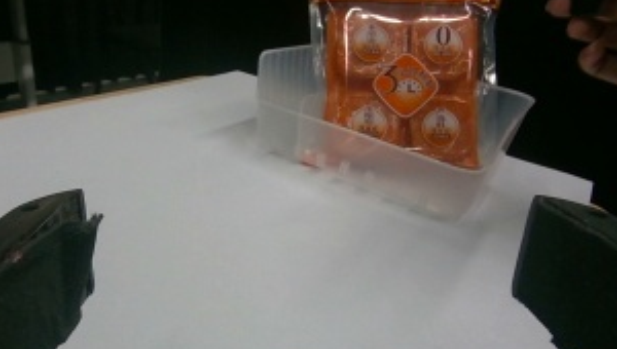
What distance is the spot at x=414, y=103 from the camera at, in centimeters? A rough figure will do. The spot at x=414, y=103 is at a depth of 44 centimeters.
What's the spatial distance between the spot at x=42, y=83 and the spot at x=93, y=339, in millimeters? From the spot at x=42, y=83 to the spot at x=93, y=339 it is 2447 millimeters.
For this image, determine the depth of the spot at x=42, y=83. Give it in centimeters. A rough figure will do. The range from the camera to the spot at x=42, y=83 is 221 centimeters.
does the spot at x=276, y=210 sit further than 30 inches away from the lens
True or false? false
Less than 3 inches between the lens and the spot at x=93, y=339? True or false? false
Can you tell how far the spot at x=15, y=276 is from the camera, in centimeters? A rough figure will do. The distance between the lens and the spot at x=15, y=276 is 6 centimeters.
